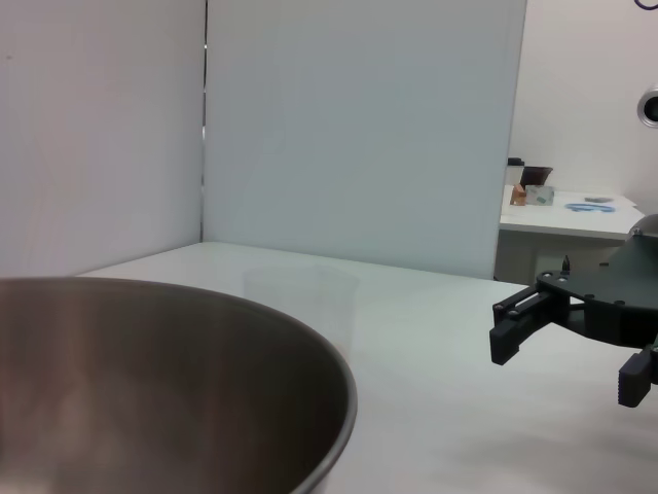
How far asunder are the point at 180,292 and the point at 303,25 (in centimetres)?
53.8

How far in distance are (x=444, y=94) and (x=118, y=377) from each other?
540 millimetres

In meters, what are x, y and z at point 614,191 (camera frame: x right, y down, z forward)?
(0.937, -0.185, 2.028)

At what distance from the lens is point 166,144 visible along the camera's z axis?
772 millimetres

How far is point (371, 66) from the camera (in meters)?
0.76

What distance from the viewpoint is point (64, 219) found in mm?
630

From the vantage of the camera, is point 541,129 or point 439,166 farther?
point 541,129

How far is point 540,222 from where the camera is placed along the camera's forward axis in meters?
1.51

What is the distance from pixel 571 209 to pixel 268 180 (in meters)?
1.20

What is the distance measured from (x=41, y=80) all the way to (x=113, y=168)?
13.2 centimetres

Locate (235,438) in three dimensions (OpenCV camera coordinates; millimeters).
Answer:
(-42, 93, 309)

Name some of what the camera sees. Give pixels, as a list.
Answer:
- faint cup (303,298)

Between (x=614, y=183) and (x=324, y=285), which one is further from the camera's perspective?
(x=614, y=183)

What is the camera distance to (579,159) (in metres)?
2.05

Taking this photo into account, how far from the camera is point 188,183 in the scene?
0.83 metres

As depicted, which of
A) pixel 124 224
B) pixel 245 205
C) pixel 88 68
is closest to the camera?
pixel 88 68

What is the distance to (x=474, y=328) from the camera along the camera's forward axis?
56.0 centimetres

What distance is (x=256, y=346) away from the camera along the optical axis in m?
0.32
